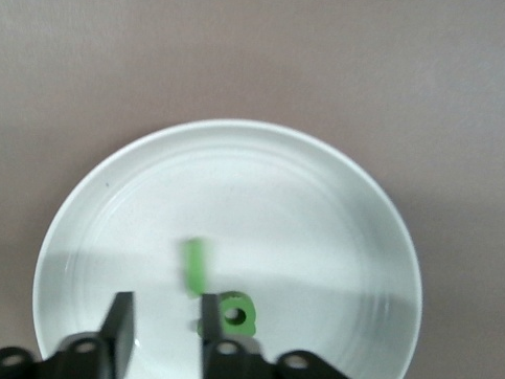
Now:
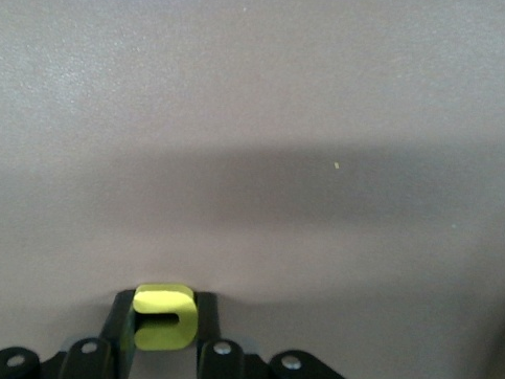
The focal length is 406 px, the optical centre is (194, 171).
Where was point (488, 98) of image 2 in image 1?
[55, 35]
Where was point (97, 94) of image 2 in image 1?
out of view
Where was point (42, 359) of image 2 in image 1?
on the gripper
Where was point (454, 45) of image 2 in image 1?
out of view
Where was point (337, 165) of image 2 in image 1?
out of view
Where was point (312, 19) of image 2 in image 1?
out of view
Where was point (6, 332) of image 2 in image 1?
out of view
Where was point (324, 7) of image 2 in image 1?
out of view
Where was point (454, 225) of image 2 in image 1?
[25, 120]
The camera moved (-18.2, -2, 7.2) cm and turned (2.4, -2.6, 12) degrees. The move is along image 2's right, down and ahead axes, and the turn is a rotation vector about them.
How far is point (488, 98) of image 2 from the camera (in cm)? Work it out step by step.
Same point in image 1: (55, 35)
Lens distortion: small
Without the rotation = (55, 35) rotated by (-2.4, 2.6, -12) degrees = (54, 84)
Disparity in x = 54 - 488 = -434 px
Pixels from centre = 54 - 194 = -140 px
Depth = (focal length * move right - pixels from centre * move ahead) / disparity = (406 * (-18.2) - (-140) * 7.2) / (-434) = (-7389.2 - (-1008)) / (-434) = -6381.2 / (-434) = 14.7 cm
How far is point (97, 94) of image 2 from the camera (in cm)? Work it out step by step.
Same point in image 1: out of view, so can't triangulate
Depth ~ 14.9 cm
